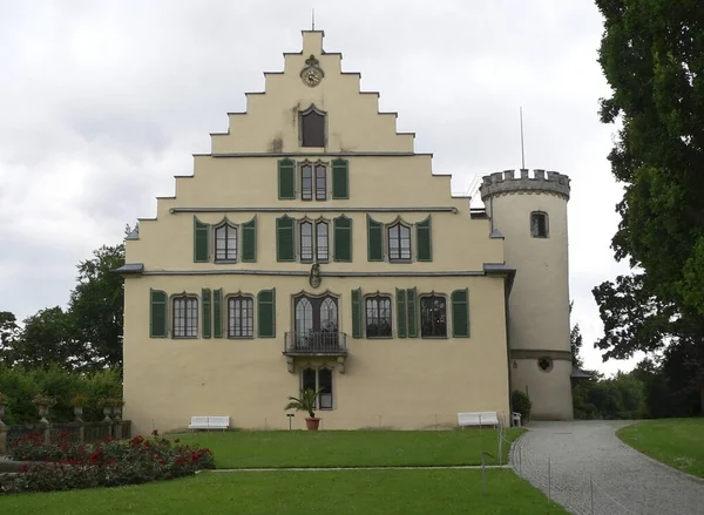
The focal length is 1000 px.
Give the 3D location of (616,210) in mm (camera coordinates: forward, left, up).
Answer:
(39344, -10413, 1847)

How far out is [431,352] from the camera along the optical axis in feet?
120

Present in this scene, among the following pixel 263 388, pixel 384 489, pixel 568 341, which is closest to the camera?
pixel 384 489

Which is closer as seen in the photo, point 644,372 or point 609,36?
point 609,36

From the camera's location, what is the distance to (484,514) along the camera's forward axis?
47.4 feet

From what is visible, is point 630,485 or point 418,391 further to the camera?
point 418,391

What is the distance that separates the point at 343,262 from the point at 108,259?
67.7 feet

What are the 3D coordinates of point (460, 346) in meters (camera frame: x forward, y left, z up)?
(36.78, -3.99, -3.28)

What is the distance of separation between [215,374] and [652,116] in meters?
21.8

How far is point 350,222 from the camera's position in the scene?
3747 cm

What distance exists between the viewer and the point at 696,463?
20.9 meters

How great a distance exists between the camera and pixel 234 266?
37.1 m

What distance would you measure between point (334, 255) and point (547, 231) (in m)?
11.1

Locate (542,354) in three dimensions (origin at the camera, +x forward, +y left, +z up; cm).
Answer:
(4250, -811, -414)

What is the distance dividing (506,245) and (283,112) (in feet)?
38.2

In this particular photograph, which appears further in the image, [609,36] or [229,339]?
[229,339]

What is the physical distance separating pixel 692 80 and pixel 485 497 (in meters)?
8.03

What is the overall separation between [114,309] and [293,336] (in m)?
18.2

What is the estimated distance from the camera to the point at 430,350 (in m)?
36.8

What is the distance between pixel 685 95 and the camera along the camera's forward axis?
17734 millimetres

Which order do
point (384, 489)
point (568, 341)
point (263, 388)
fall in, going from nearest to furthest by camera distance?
point (384, 489), point (263, 388), point (568, 341)

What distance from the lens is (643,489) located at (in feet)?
58.0

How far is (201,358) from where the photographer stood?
3650cm
